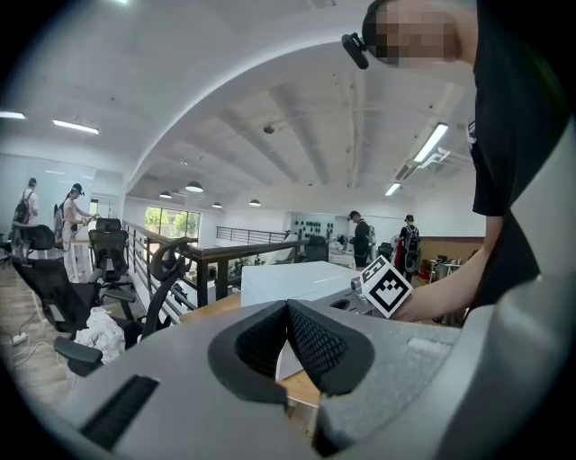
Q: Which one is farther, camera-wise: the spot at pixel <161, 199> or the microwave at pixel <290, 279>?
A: spot at pixel <161, 199>
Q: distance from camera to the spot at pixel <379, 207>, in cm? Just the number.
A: 484
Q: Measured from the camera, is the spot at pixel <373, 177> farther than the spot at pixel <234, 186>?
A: No.
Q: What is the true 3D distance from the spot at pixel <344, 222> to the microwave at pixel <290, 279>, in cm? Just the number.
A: 534
